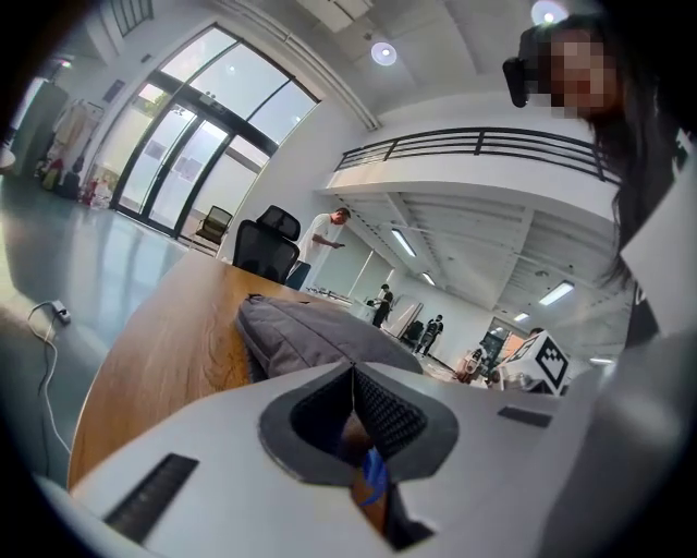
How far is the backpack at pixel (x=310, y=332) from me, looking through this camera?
24 cm
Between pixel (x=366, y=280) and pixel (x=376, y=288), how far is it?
61 cm
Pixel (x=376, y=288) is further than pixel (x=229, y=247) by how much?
311 cm
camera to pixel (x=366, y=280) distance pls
561 cm
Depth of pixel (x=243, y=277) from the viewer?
67 cm
